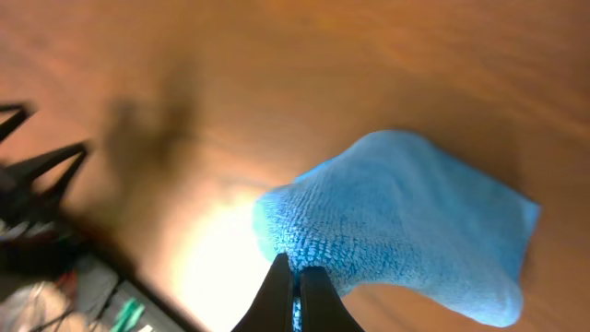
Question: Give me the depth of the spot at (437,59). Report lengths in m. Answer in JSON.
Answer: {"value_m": 0.320}

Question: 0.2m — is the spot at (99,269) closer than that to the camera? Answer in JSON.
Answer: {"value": false}

